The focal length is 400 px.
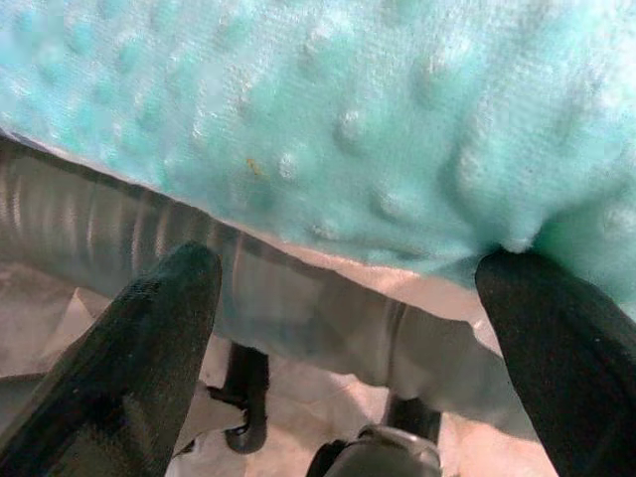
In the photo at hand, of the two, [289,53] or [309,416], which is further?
[309,416]

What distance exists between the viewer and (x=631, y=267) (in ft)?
0.24

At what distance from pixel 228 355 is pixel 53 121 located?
1.902ft

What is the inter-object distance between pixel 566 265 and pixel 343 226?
46mm

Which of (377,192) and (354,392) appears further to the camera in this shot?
(354,392)

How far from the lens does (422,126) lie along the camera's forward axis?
7.1cm

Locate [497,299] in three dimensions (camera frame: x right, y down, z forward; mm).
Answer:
(39, 14, 87)

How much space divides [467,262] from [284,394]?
58.7 centimetres

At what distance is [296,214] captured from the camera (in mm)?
96

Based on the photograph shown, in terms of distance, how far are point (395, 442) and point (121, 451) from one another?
0.861ft

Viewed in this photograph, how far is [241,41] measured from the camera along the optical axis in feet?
0.26

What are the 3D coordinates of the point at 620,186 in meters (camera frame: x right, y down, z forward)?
(0.049, -0.008, 0.065)

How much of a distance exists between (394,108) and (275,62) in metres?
0.03

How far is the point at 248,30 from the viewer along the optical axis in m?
0.08

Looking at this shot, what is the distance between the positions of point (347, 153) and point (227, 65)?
3.1 centimetres

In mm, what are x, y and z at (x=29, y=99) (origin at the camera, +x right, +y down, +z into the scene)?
(-93, -44, 129)

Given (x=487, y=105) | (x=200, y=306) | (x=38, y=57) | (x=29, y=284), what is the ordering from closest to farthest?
(x=487, y=105), (x=200, y=306), (x=38, y=57), (x=29, y=284)

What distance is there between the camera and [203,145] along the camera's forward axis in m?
0.10

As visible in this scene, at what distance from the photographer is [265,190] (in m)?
0.10

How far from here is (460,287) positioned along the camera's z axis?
107 mm

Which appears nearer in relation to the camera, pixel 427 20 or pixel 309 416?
pixel 427 20

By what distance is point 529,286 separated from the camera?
0.08 metres

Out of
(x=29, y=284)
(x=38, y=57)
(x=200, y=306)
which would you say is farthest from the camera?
(x=29, y=284)
